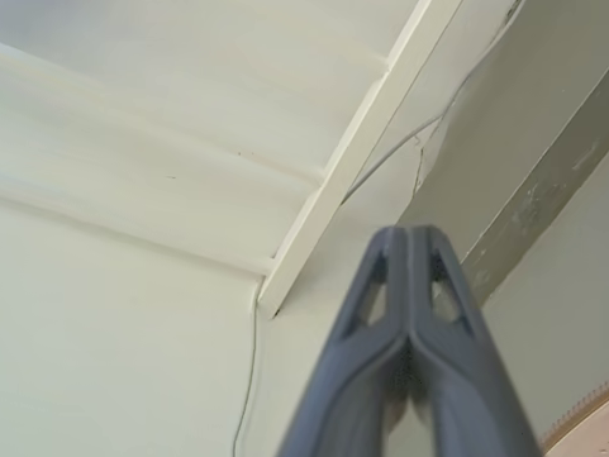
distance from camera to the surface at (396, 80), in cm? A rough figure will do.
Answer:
80 cm
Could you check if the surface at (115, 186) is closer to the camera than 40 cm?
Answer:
No
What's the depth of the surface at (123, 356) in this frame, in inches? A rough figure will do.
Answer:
39 in
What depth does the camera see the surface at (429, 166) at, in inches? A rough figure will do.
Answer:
40 in
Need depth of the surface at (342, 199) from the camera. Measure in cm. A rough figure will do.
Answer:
101 cm
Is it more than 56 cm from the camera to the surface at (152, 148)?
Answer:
Yes
